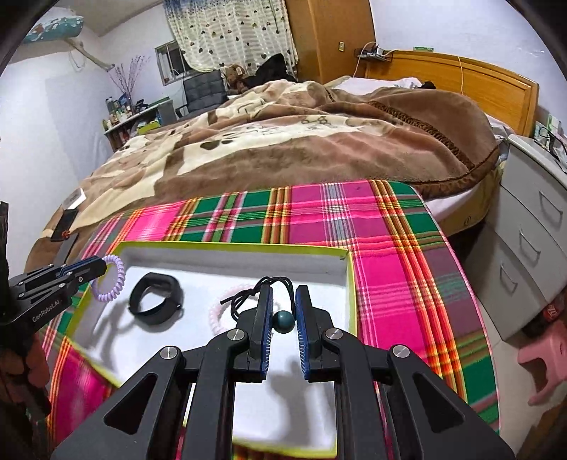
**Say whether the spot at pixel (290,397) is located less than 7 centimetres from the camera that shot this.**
No

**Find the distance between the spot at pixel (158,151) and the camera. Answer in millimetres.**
757 millimetres

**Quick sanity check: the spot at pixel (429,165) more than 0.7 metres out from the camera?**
No

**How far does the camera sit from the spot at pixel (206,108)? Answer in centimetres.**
181.8 centimetres

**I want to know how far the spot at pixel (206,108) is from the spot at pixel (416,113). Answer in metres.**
1.961 metres

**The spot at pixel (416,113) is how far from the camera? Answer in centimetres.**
54.1 centimetres

